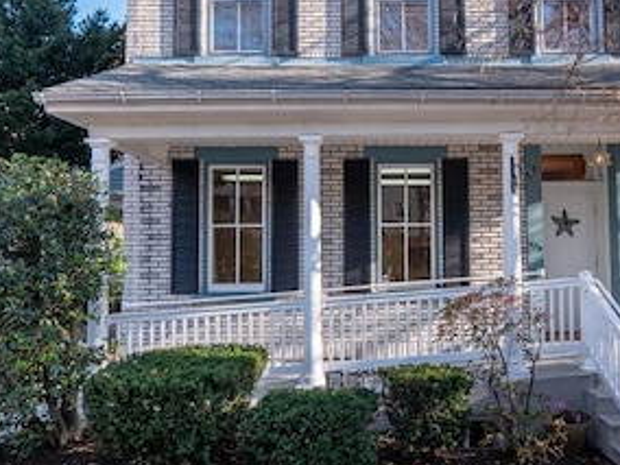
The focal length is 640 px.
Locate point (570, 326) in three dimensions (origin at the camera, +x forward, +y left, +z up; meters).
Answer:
(6.52, -2.80, -1.00)

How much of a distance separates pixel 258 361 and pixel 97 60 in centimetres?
1163

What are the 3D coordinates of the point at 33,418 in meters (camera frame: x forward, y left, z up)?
(5.84, 2.25, -1.54)

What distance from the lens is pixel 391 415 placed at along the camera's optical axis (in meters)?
5.71

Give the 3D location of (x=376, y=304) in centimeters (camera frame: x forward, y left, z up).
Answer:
(685, -75, -77)

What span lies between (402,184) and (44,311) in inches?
185

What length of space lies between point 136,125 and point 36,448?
323 cm

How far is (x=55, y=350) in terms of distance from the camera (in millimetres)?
5629

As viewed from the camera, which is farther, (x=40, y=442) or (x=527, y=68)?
(x=527, y=68)

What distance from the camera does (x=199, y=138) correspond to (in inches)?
283

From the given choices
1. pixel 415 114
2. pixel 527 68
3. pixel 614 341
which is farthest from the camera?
pixel 527 68

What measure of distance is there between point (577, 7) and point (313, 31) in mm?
3664

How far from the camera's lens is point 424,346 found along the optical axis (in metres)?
6.86

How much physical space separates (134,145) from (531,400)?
5229 mm

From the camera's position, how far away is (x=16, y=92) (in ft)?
49.1

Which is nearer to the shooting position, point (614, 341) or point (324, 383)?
point (614, 341)

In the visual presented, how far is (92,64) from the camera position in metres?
15.7

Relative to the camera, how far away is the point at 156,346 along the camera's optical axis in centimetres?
732

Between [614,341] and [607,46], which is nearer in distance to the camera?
[614,341]

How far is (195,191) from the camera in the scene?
8.76m

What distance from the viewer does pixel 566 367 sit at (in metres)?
6.41

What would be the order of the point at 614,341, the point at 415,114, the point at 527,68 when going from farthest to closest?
1. the point at 527,68
2. the point at 415,114
3. the point at 614,341

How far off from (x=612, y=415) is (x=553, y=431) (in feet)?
2.02
